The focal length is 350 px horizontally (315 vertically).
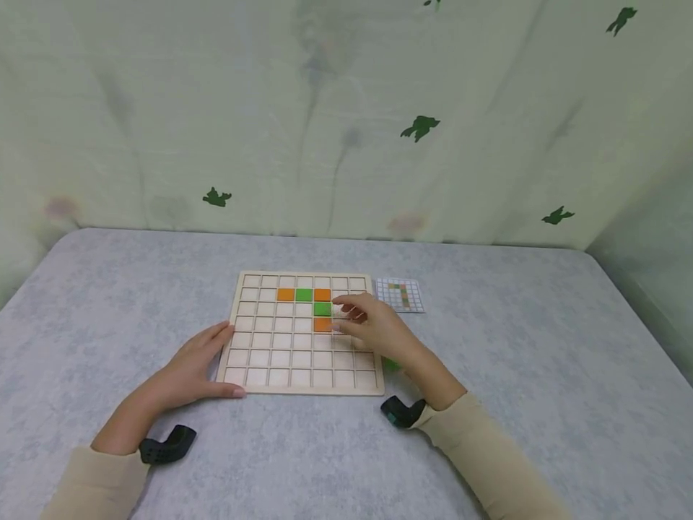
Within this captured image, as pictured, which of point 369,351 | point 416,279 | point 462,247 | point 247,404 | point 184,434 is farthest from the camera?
point 462,247

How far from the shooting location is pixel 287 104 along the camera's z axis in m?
0.461

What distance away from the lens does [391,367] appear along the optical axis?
482mm

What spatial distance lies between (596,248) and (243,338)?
27.03 inches

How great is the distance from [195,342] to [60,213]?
392 millimetres

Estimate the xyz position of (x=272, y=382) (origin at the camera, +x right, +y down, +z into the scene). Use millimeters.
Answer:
(-99, 182, 454)

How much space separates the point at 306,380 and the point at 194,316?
203mm

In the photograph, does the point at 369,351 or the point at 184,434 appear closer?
the point at 184,434

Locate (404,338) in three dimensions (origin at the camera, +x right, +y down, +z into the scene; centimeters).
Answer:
(7.1, 10.8, 43.4)

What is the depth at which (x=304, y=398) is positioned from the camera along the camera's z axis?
44.6 centimetres

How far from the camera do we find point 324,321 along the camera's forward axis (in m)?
0.527

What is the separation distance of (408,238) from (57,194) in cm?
62.5

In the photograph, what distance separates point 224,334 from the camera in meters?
0.470

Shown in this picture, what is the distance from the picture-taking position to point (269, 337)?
499 mm

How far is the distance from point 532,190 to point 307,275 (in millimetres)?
416

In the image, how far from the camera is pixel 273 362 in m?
0.474

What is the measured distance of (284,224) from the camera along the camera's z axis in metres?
0.634

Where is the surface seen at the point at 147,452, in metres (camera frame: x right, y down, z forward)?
(-0.208, 0.225, 0.347)

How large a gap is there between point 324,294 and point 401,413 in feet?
0.727

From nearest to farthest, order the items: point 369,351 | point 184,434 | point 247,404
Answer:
1. point 184,434
2. point 247,404
3. point 369,351

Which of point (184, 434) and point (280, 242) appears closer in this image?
point (184, 434)

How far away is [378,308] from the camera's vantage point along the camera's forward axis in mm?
460

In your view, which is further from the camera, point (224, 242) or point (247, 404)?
point (224, 242)
